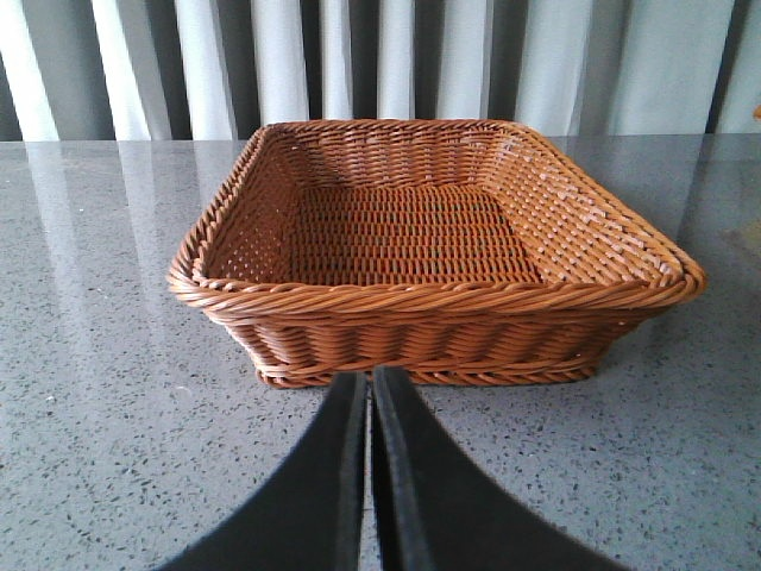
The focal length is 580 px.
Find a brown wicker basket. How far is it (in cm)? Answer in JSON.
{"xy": [447, 250], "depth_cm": 42.5}
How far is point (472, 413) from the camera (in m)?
0.28
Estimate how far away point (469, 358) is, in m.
0.28
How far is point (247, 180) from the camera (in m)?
0.40
